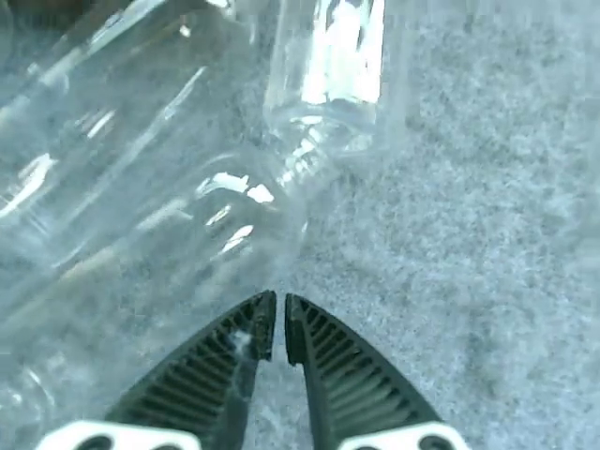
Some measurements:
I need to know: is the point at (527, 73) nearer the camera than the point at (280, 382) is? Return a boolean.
false
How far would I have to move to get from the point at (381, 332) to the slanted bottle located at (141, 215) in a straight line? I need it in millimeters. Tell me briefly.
About 87 mm.
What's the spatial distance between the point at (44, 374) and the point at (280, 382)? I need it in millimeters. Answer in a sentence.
I get 71 mm.
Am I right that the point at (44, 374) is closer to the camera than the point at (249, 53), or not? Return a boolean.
true
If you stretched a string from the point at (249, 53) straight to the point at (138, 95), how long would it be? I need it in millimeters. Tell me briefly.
roughly 41 mm
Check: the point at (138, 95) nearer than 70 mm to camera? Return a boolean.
false
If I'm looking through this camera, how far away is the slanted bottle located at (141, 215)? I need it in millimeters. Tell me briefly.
About 137 mm.
